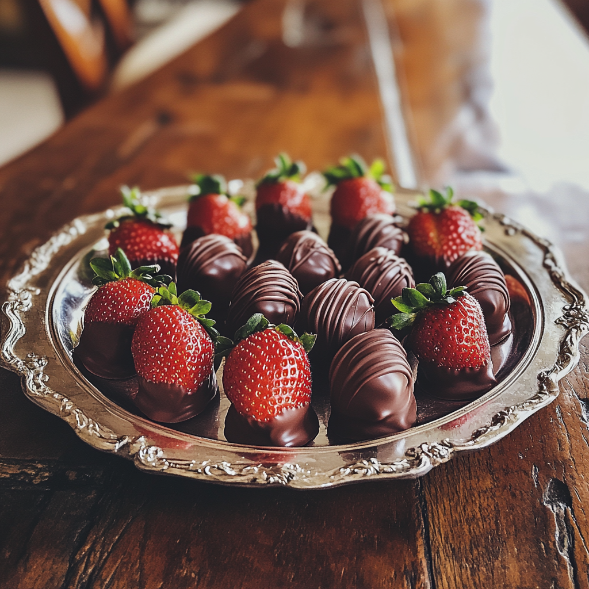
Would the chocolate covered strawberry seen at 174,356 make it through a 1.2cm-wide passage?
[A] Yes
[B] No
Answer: B
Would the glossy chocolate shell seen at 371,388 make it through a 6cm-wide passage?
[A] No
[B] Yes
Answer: B
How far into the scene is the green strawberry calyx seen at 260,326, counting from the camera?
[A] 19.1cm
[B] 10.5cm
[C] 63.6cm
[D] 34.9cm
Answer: D
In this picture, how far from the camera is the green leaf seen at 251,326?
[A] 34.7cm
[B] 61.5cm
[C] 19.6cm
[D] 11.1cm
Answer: A
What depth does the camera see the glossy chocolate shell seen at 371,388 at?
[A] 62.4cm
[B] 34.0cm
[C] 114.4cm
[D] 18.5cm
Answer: B
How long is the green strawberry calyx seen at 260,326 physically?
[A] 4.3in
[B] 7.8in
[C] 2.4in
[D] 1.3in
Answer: D
